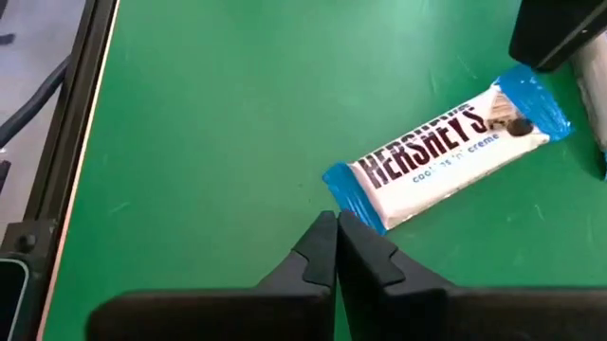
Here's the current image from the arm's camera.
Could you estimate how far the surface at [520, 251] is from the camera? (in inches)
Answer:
about 4.3 in
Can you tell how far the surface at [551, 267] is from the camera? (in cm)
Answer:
about 10.5 cm
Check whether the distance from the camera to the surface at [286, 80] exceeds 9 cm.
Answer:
yep
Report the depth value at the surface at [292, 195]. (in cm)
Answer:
about 12.7 cm
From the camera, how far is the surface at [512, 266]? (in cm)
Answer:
about 10.7 cm
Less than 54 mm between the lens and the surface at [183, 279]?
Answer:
nope
